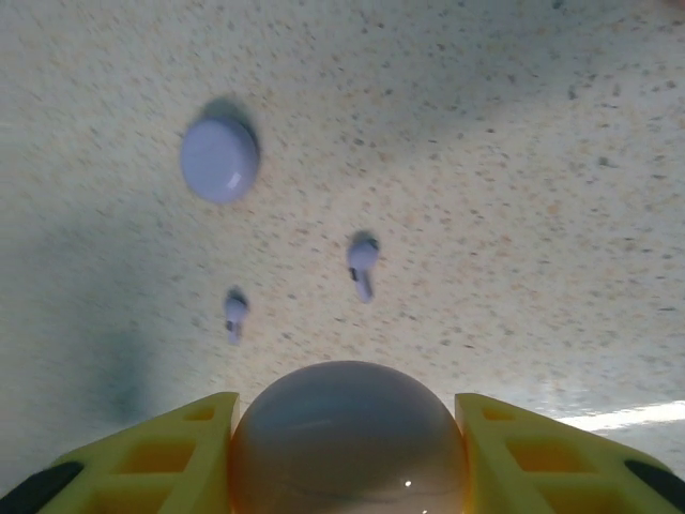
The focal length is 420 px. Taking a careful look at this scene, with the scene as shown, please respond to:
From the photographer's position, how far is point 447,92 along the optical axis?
19.5 centimetres

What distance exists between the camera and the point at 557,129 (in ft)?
0.590

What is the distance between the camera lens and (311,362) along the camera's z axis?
0.256 meters

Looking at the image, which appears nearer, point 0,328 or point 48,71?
point 48,71

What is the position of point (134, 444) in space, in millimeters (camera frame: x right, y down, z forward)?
(-36, 31, 70)

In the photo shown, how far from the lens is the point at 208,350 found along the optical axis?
289mm

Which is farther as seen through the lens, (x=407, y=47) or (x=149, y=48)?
(x=149, y=48)

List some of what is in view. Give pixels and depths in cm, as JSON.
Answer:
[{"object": "rounded pale pink case", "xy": [348, 429], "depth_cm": 7.5}]

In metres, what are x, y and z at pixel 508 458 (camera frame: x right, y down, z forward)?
(0.025, 0.030, 0.064)

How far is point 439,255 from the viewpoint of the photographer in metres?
0.212

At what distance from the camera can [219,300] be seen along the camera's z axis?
0.276 meters

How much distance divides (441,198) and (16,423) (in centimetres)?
47.4

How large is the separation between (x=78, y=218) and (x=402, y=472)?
0.332 meters

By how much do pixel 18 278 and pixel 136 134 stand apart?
0.201m

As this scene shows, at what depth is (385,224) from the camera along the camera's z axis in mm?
220

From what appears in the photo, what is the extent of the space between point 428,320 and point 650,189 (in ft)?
0.372

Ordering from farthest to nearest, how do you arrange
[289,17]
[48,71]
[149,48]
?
[48,71] → [149,48] → [289,17]

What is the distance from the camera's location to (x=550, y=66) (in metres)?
0.176
